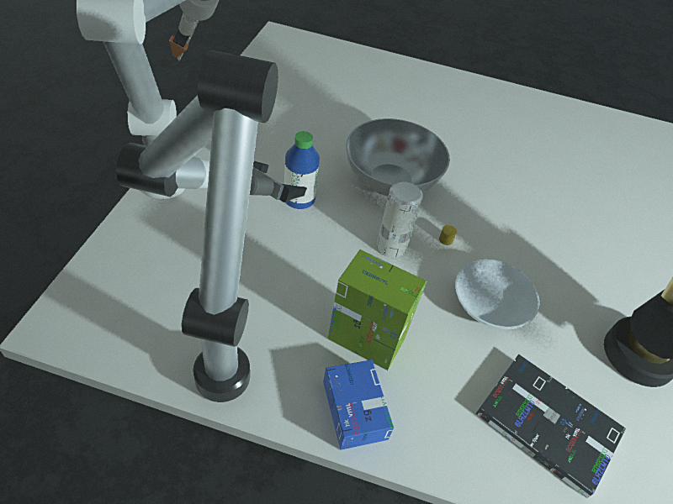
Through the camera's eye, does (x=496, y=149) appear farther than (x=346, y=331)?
Yes

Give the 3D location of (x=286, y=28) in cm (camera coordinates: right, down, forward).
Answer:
(-12.9, -57.7, 141.6)

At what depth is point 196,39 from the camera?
8.848 ft

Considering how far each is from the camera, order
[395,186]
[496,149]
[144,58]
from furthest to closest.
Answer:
[496,149] → [395,186] → [144,58]

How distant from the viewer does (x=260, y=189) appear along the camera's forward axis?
804 mm

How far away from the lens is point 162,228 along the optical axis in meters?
0.937

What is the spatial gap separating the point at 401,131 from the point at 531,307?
1.424ft

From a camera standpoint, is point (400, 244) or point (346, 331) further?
point (400, 244)

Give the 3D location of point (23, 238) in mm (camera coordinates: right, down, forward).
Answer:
(-1027, -43, 1802)

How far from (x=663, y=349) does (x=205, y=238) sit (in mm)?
643

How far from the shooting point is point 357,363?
0.760 metres

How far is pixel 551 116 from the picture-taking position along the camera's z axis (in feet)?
4.204

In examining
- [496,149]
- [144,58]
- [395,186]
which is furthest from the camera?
[496,149]

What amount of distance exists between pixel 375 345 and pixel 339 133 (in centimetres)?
53.9

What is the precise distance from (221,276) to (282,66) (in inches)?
32.82

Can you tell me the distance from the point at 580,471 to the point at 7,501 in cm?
127.7

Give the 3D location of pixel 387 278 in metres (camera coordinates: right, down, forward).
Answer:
(0.067, 0.035, 0.727)

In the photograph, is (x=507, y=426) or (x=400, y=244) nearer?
(x=507, y=426)

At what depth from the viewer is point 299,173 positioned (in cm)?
93.5

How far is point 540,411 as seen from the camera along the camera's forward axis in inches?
30.24

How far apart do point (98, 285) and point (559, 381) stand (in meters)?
0.708

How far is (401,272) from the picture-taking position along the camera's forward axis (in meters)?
0.736

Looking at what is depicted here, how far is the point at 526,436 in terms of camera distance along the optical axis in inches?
29.20
